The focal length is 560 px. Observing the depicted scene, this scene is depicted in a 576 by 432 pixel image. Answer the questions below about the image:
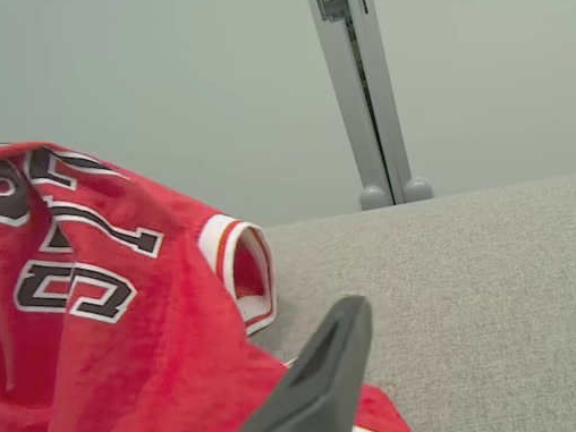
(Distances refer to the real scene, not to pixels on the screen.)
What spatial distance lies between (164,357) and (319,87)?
22.17 inches

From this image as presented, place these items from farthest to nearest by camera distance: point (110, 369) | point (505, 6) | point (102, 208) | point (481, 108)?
point (481, 108) > point (505, 6) > point (102, 208) > point (110, 369)

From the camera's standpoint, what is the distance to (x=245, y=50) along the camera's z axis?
772mm

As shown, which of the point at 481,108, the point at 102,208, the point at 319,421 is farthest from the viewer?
the point at 481,108

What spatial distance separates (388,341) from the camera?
0.299 meters

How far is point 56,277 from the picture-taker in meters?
0.274

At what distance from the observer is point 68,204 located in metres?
0.280

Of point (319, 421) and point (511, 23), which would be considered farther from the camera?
point (511, 23)

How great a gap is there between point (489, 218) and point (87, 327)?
0.267 meters

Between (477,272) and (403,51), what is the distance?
0.466 meters

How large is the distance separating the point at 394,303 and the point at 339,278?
0.180 feet

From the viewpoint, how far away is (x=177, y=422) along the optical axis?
0.832 ft

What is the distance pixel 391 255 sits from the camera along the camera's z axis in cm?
38.1

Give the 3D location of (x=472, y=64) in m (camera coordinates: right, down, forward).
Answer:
(0.233, -0.199, 0.708)

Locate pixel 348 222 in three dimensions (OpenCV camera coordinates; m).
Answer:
(0.048, 0.006, 0.465)

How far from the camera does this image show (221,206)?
0.889 m

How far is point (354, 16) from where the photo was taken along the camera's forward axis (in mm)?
723

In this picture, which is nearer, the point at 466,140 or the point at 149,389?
the point at 149,389

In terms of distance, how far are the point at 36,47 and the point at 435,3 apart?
1.651 feet

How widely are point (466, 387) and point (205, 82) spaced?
634 mm

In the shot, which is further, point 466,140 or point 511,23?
point 466,140

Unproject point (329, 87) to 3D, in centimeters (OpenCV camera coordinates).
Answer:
(5.6, -16.9, 77.1)

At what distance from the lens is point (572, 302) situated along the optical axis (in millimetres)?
278
